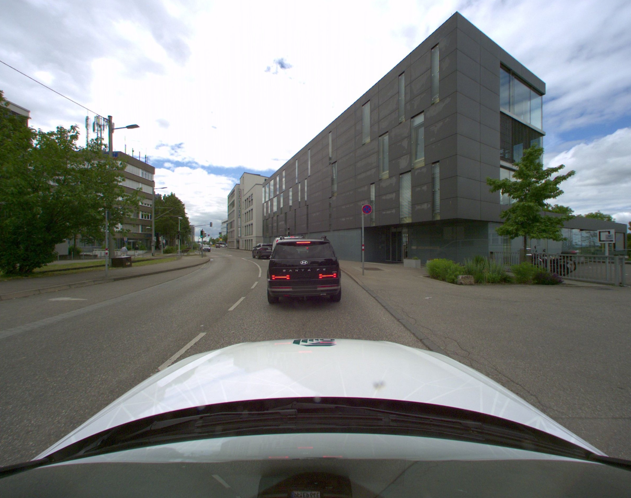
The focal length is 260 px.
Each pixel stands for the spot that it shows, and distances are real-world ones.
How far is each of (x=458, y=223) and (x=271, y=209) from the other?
106ft

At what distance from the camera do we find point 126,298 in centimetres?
805

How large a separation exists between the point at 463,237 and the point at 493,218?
196 centimetres

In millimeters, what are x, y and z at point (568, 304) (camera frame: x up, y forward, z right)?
(-1294, 6209, 5972)

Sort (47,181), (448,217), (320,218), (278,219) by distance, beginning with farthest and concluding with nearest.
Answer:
(278,219), (320,218), (448,217), (47,181)

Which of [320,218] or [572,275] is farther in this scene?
[320,218]

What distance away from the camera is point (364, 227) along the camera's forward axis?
20.7 meters

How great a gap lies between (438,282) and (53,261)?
53.8ft

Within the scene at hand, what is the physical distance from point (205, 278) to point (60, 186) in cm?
669

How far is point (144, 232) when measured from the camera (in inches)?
2415

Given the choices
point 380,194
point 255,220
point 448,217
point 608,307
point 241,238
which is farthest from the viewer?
point 241,238

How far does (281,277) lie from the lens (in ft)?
19.7

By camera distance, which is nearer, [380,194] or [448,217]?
[448,217]

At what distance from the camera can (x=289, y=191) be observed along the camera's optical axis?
35542 mm

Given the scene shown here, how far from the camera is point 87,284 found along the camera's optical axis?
9852 millimetres

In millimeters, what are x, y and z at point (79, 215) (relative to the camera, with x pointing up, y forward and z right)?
(1413, 10817, -10199)

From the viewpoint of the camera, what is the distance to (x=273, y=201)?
4259cm

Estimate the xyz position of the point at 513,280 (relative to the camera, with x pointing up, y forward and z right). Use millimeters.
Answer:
(-1176, 9995, 7595)

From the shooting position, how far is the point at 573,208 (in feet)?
201

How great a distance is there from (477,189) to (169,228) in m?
57.8

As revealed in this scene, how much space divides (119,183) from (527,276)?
18.4 metres

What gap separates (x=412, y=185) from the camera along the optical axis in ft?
51.1

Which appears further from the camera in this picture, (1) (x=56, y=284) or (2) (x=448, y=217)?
(2) (x=448, y=217)
